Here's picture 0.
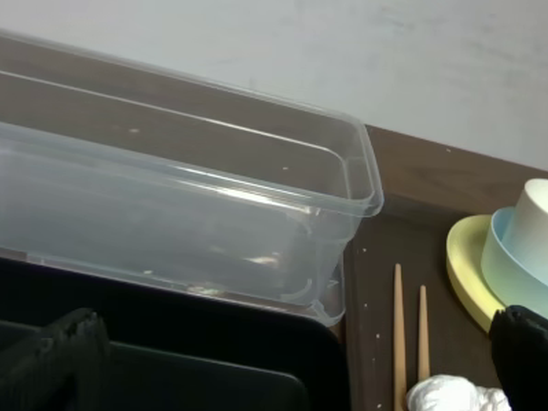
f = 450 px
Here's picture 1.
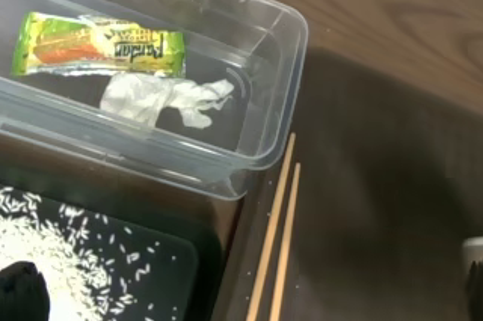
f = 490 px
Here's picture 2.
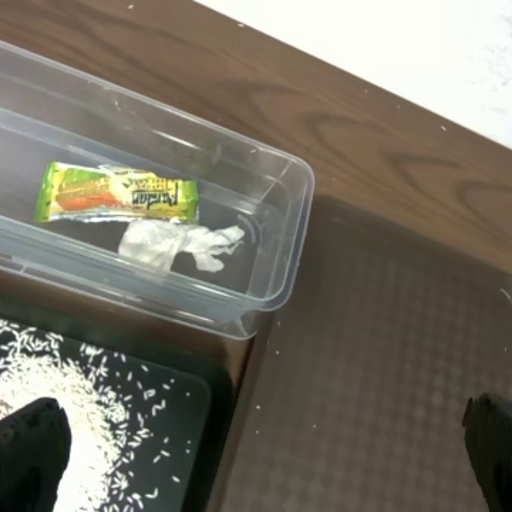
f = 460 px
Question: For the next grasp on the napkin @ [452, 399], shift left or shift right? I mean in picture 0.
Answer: Right

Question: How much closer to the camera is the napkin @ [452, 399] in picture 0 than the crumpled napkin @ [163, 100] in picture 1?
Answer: 16.0 centimetres

